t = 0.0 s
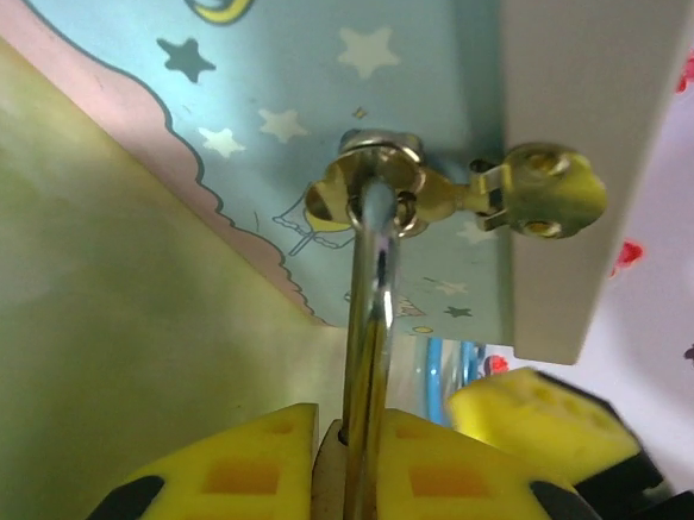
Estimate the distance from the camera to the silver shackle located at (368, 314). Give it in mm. Approximately 65mm.
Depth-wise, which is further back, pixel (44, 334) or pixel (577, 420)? Pixel (577, 420), I'd say.
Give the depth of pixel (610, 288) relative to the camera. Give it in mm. Roughly 631mm.
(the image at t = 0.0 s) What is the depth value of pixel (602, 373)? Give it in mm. Roughly 613mm.
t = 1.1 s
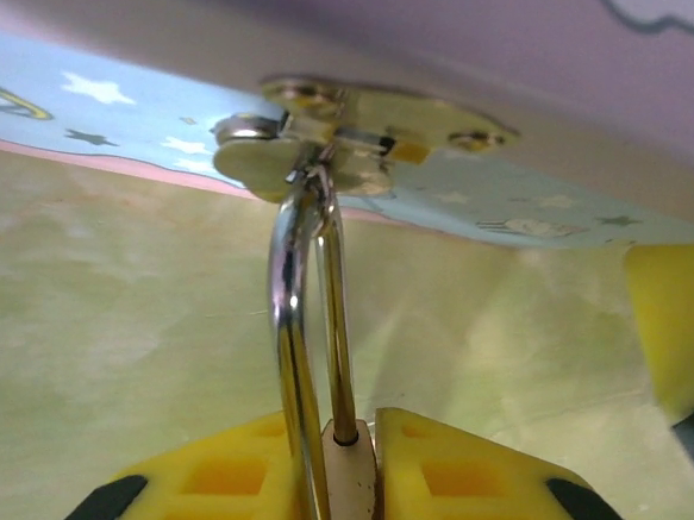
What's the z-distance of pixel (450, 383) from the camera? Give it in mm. Pixel (450, 383) sits about 118mm away.
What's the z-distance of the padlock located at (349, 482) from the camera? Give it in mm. That's 77mm.
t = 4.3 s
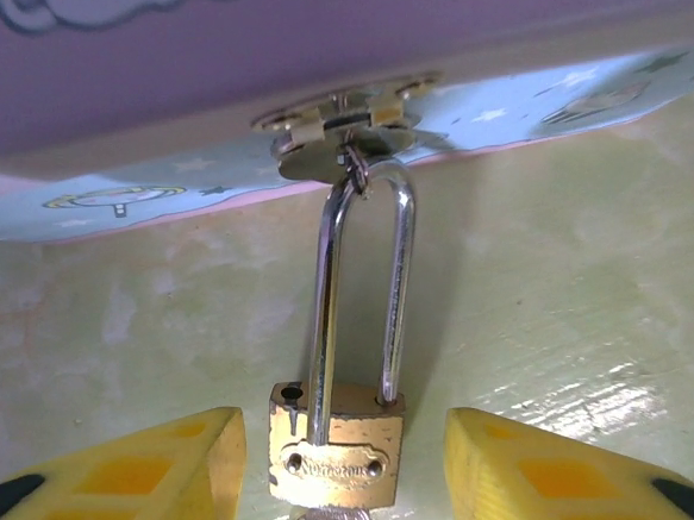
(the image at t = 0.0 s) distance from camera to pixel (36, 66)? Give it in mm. Depth: 61mm.
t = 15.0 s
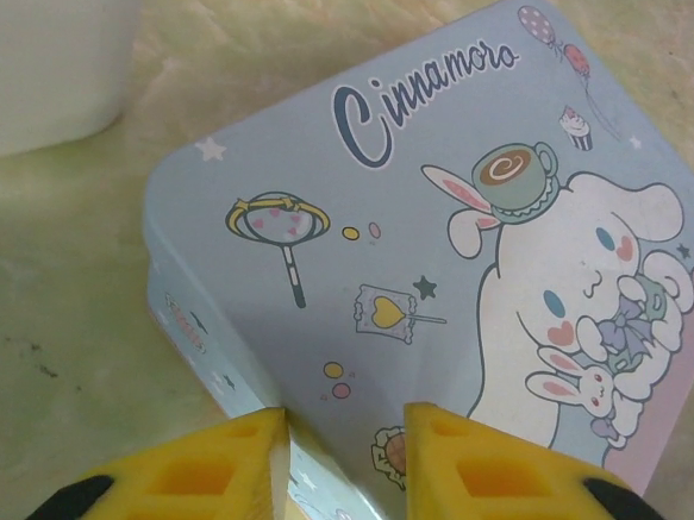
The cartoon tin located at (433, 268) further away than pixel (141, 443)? No
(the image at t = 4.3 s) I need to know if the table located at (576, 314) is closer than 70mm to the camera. No
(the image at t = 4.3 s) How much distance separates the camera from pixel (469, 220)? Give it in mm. Close to 119mm.
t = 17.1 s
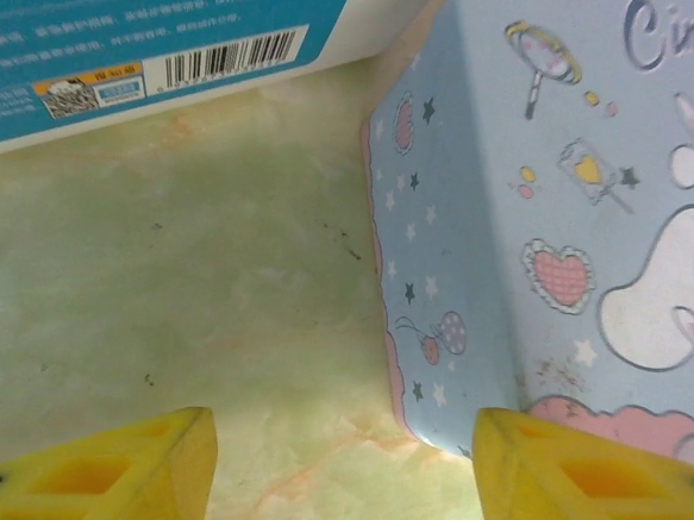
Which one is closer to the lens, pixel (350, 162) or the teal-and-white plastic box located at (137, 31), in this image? Going with the teal-and-white plastic box located at (137, 31).
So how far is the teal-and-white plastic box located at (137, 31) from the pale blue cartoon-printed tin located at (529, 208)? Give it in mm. ~97mm
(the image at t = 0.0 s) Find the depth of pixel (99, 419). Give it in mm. It's about 74mm away.
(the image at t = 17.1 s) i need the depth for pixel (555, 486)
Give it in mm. It's roughly 63mm from the lens.
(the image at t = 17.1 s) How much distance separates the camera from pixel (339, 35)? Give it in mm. 147mm from the camera.
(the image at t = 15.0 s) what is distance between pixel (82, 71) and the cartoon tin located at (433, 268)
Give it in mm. Roughly 109mm in a straight line.
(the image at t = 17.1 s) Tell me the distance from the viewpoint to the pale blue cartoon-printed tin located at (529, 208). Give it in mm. It's roughly 104mm from the lens.
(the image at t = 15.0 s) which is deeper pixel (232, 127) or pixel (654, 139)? Looks like pixel (654, 139).
